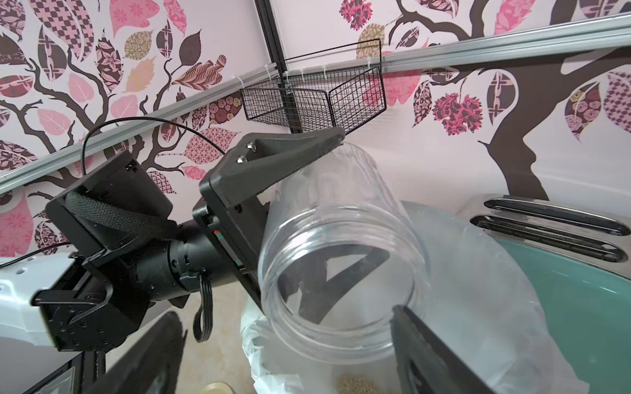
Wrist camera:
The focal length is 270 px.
the spot at pixel [412, 78] camera range: 55.2 cm
the spot at pixel [474, 227] range from camera: 33.2 cm
camera range to the spot at pixel [516, 282]: 24.9 cm
camera range to the spot at pixel [510, 25]: 41.3 cm
depth reading for the spot at pixel [262, 288]: 13.6 cm
the spot at pixel [510, 25] to the spot at pixel [262, 288] dist: 50.6 cm
